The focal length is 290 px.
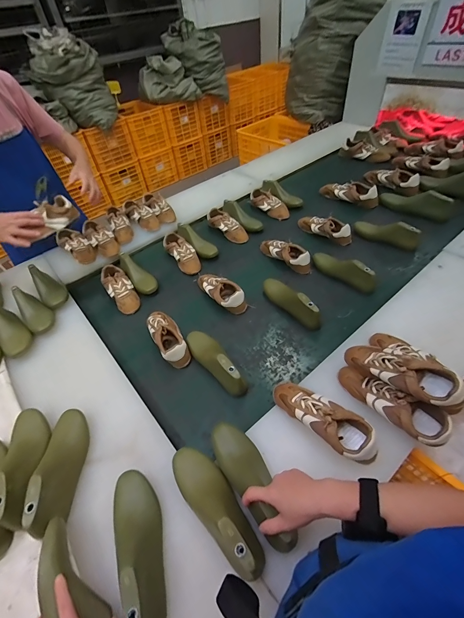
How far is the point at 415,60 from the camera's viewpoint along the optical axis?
1533 millimetres

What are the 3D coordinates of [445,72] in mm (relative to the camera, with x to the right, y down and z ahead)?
(1138, -1264, 1541)

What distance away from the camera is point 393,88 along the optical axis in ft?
5.469

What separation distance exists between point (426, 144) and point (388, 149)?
20.3 centimetres

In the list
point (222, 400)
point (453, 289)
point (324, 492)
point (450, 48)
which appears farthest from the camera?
point (450, 48)

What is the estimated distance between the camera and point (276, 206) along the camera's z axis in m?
1.284

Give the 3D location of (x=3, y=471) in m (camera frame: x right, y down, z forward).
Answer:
(-0.419, 0.299, 0.530)

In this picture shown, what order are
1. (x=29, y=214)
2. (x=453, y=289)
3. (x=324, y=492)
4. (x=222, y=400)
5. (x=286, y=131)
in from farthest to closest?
(x=286, y=131)
(x=453, y=289)
(x=29, y=214)
(x=222, y=400)
(x=324, y=492)

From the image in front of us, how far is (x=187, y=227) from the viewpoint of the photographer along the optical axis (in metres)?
1.146

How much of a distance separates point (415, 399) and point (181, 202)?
1.501 metres

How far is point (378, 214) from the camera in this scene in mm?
1293

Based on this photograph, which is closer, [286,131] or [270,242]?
[270,242]

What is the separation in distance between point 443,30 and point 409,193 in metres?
0.831

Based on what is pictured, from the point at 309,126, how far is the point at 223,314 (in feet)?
6.394

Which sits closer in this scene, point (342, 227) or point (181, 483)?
point (181, 483)

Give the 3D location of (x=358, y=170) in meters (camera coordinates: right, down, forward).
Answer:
(0.673, -0.739, 1.534)

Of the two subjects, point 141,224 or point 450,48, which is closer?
point 141,224

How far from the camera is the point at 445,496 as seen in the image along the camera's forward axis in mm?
358

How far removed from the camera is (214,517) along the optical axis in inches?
17.84

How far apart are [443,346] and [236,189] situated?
1.150m

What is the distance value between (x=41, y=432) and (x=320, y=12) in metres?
2.628

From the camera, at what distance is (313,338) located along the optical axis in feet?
2.719

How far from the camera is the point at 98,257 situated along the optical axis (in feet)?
3.632
